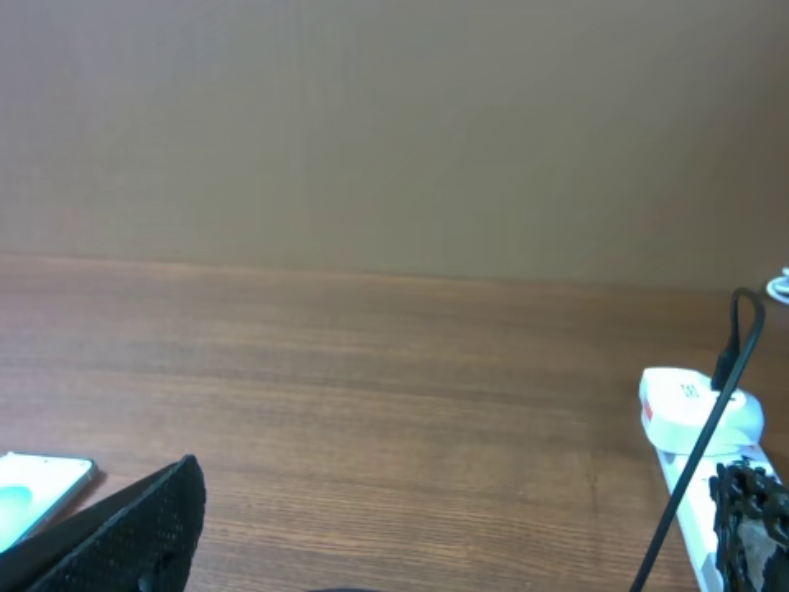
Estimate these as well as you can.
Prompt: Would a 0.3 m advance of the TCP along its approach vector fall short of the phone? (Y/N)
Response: N

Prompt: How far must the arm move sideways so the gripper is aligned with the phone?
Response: 0.267 m to the left

